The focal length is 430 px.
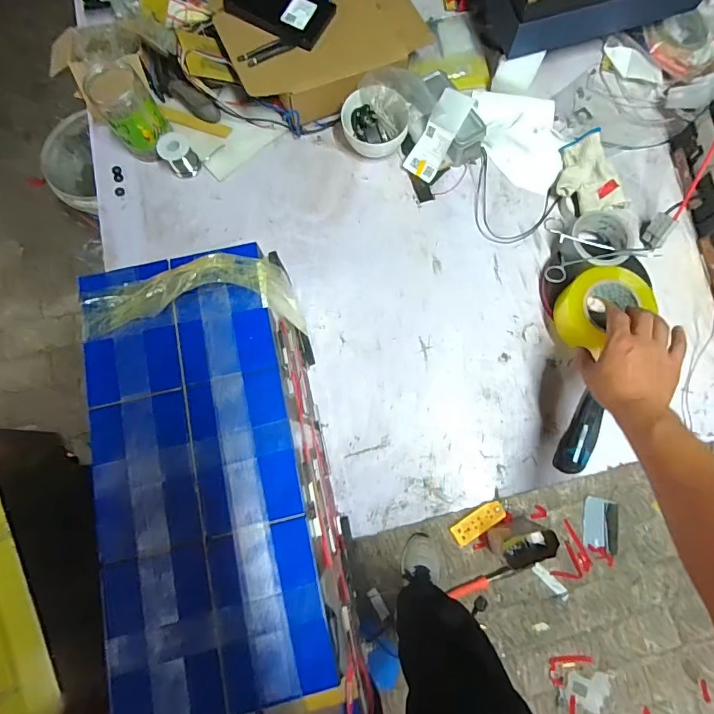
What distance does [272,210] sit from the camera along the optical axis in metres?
0.75

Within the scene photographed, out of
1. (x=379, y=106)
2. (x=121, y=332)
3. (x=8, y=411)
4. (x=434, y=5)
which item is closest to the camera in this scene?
(x=121, y=332)

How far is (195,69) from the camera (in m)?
0.72

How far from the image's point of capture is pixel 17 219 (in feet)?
5.10

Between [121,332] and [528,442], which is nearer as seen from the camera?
[121,332]

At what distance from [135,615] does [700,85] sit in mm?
1088

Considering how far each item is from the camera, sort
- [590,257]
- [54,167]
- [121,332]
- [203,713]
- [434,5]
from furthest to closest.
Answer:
[54,167] → [434,5] → [590,257] → [121,332] → [203,713]

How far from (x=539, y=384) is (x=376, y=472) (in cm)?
29.0

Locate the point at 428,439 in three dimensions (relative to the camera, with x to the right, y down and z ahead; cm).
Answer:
(11.1, 12.6, 65.3)

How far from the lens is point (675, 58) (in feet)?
2.50

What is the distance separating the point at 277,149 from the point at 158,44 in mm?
242

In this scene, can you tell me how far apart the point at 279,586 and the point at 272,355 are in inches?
8.76

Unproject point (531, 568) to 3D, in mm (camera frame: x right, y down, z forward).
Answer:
(523, 629, 1263)

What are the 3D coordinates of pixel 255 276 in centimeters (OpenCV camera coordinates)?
(-11.0, -8.9, 47.1)

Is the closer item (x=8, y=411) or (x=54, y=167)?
(x=54, y=167)

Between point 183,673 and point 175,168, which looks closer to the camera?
point 183,673

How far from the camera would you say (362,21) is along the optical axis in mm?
741

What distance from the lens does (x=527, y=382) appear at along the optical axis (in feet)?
2.18

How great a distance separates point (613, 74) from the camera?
76.7 cm

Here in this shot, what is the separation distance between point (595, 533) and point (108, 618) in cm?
131.6

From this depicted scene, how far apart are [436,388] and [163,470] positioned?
0.40 metres

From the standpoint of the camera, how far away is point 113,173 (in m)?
0.77

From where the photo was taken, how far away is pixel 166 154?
2.398 ft
